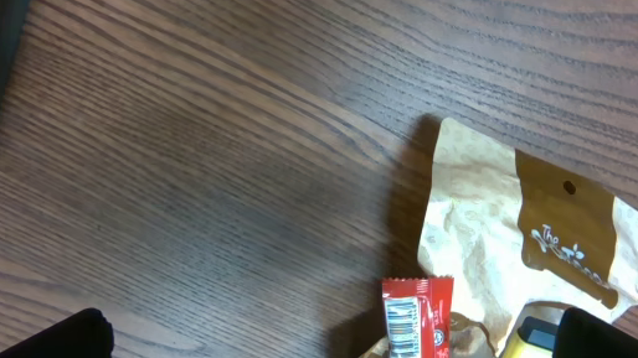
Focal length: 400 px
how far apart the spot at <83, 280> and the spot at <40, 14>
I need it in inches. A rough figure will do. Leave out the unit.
6
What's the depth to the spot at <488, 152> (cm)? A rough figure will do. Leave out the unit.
19
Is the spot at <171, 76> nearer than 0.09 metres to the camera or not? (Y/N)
N
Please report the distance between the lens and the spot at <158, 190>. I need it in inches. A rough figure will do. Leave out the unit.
9
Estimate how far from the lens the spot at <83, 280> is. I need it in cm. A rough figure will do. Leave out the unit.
23
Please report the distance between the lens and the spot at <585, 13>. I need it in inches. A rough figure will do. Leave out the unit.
8
